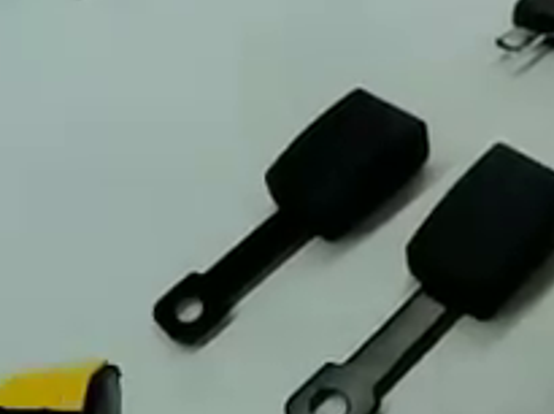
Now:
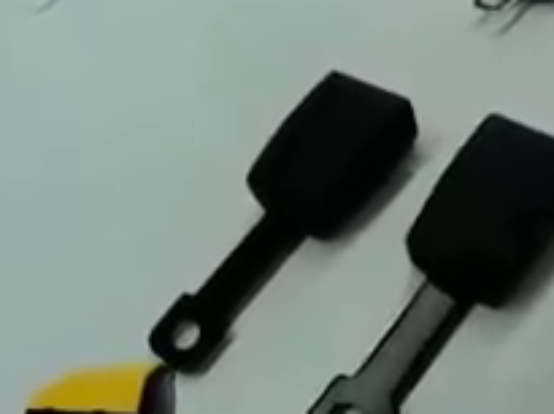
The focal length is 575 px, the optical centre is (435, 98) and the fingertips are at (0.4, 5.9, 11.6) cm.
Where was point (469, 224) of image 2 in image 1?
[466, 241]
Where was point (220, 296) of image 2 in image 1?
[226, 279]
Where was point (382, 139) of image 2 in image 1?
[395, 155]
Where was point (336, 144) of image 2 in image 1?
[352, 155]
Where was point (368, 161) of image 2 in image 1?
[380, 173]
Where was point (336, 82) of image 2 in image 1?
[359, 98]
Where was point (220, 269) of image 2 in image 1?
[229, 254]
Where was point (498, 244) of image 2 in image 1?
[491, 262]
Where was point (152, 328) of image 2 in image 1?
[158, 301]
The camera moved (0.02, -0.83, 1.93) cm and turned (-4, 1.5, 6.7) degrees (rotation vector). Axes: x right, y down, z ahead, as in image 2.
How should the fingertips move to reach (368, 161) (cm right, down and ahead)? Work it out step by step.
Same point in image 1: (380, 173)
Lens distortion: small
With the camera's turn undone = (380, 173) rotated by (4, -1.5, -6.7) degrees = (372, 139)
Shift in y = 139 - 161 = -22 px
Pixels from centre = 139 - 98 = 41 px
Depth = (focal length · move down - pixels from centre · move ahead) / shift = (575 · (-0.83) - 41 · 1.93) / (-22) = (-477.25 - 79.13) / (-22) = -556.38 / (-22) = 25.3 cm
Right of the camera = (x - centre x) · depth / focal length = (368 - 435) · 25.3 / 575 = -2.9 cm
Down from the camera = (y - centre y) · depth / focal length = (161 - 98) · 25.3 / 575 = 2.8 cm
From the fingertips = (right, down, depth) - fingertips = (-2.9, 2.8, 25.3) - (0.4, 5.9, 11.6) = (-3.3, -3.1, 13.7) cm
Between the fingers? no
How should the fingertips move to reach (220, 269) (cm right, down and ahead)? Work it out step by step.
Same point in image 1: (229, 254)
Lens distortion: noticeable, but triangulation still works here
With the camera's turn undone = (229, 254) rotated by (4, -1.5, -6.7) degrees = (233, 236)
Shift in y = 236 - 269 = -33 px
Pixels from centre = 236 - 98 = 138 px
Depth = (focal length · move down - pixels from centre · move ahead) / shift = (575 · (-0.83) - 138 · 1.93) / (-33) = (-477.25 - 266.34) / (-33) = -743.59 / (-33) = 22.5 cm
Right of the camera ≈ -9.1 cm
Down from the camera ≈ 7.2 cm
From the fingertips = (right, down, depth) - fingertips = (-9.1, 7.2, 22.5) - (0.4, 5.9, 11.6) = (-9.5, 1.3, 10.9) cm
Between the fingers? no
